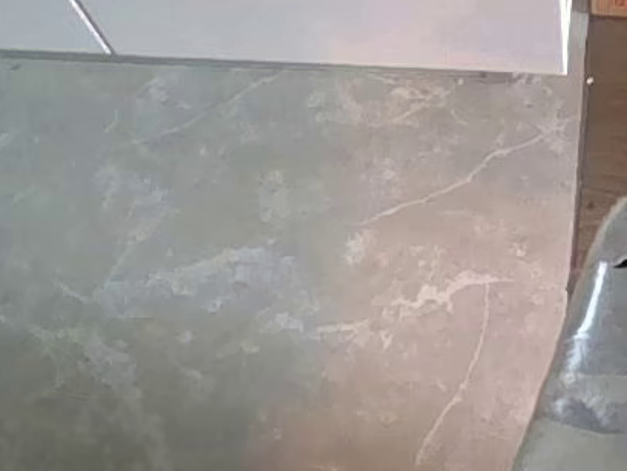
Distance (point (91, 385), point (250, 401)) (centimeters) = 12.8
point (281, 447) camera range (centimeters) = 77.0
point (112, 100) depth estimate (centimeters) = 96.5
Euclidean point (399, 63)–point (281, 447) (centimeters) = 30.5
